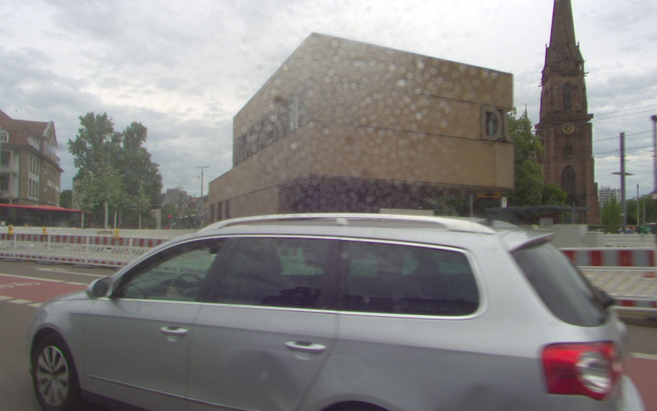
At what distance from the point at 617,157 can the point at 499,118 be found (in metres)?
13.4

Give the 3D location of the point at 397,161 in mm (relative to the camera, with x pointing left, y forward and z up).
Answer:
(-2490, 16259, 1549)

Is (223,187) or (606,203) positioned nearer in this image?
(223,187)

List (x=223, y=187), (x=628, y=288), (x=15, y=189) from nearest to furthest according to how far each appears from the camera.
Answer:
(x=628, y=288)
(x=223, y=187)
(x=15, y=189)

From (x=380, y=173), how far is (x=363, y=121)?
185cm

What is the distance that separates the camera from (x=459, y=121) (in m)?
17.5

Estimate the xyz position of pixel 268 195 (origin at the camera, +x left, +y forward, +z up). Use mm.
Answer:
(2691, 19683, 406)

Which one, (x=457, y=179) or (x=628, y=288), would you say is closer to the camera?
(x=628, y=288)

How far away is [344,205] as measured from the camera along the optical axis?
1927cm

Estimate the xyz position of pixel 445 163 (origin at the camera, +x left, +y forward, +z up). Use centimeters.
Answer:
(-448, 1713, 155)

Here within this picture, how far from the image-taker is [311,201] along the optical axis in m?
18.8

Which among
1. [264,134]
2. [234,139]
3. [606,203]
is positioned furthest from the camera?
[606,203]

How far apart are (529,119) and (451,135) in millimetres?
55955

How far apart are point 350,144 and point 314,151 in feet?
4.45

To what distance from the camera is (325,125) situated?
15147 millimetres

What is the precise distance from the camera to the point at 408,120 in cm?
1649

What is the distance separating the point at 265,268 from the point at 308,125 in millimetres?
13087

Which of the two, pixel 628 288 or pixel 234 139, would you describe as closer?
pixel 628 288

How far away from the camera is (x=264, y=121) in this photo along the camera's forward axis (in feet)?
68.1

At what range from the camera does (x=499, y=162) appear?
18.2m

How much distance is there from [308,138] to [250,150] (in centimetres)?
830

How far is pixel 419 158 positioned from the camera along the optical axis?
16.6m

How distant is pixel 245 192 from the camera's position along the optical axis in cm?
2364
